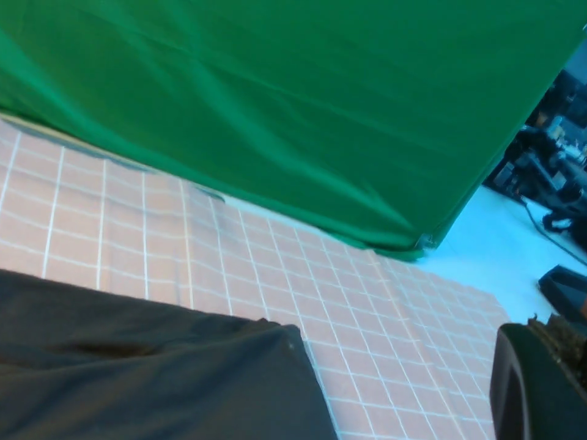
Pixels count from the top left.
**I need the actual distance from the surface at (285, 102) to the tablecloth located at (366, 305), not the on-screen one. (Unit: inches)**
About 12.3 in.

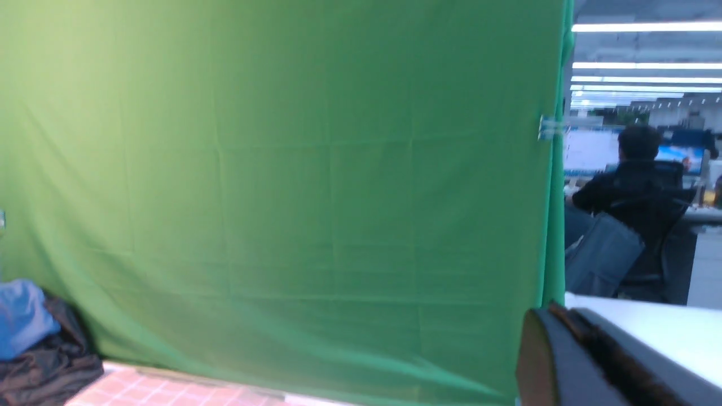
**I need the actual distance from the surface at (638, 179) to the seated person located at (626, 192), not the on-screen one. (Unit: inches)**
About 3.6 in.

